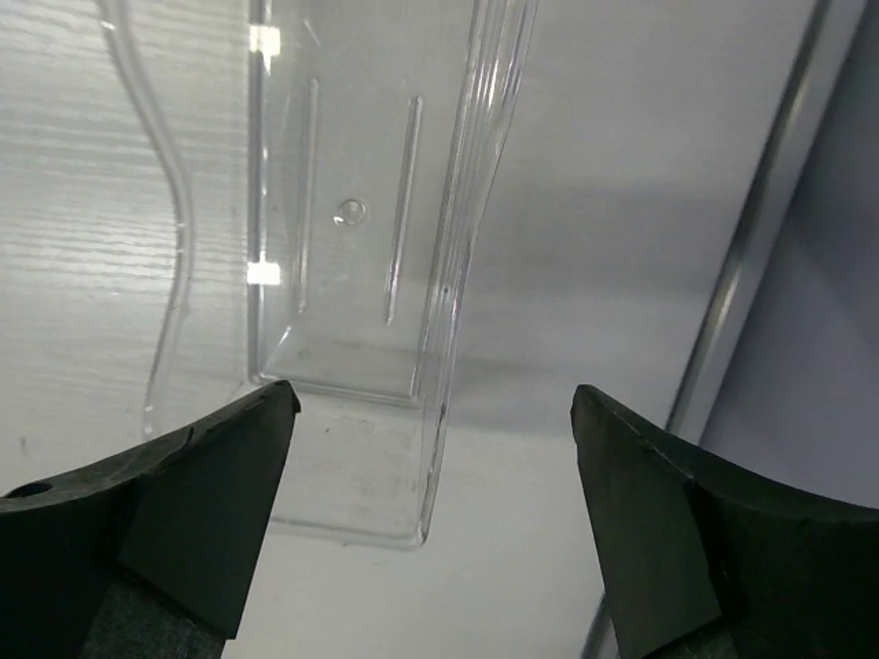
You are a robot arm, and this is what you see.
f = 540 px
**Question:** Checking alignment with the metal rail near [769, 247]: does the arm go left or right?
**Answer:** Right.

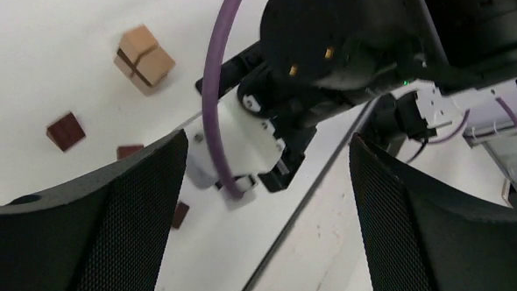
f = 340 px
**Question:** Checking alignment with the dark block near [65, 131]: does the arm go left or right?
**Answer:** Left.

